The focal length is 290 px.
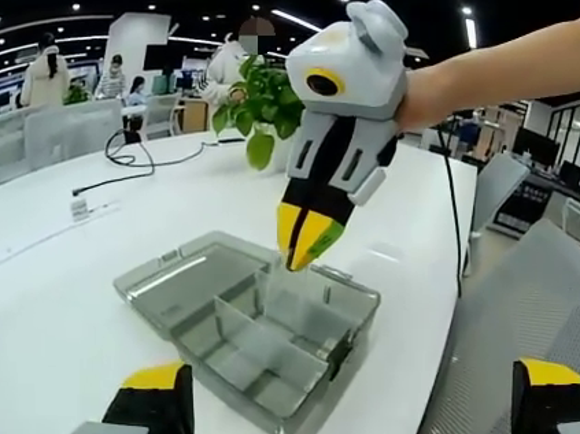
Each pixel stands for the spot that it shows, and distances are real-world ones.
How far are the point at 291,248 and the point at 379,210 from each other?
0.433 metres

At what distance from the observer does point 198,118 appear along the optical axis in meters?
4.425

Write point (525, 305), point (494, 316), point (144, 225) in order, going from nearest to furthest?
point (525, 305) < point (494, 316) < point (144, 225)

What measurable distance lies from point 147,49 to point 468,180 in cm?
386.1

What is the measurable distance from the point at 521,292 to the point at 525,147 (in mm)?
3305

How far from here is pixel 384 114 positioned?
7.49 inches

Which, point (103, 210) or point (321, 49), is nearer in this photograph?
point (321, 49)

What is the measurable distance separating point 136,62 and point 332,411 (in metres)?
5.697

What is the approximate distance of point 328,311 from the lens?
29.9 cm

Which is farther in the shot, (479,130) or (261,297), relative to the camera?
(479,130)

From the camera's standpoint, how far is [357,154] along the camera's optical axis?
0.683 ft

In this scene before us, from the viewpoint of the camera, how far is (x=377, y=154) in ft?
0.648

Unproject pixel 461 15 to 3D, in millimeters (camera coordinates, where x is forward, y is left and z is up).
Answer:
(2998, -2332, 3164)

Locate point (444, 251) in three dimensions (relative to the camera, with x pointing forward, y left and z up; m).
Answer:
(0.456, -0.272, -0.059)

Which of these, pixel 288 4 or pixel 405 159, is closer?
pixel 405 159

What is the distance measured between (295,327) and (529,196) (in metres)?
2.951

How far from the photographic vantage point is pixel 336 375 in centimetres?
22.4

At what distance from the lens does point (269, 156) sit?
70.9cm

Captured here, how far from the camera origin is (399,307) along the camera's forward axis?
0.315 m

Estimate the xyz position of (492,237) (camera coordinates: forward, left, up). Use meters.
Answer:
(2.265, -1.924, -0.171)

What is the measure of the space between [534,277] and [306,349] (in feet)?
0.806

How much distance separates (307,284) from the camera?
0.308 meters

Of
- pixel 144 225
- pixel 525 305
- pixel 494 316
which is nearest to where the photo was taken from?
pixel 525 305
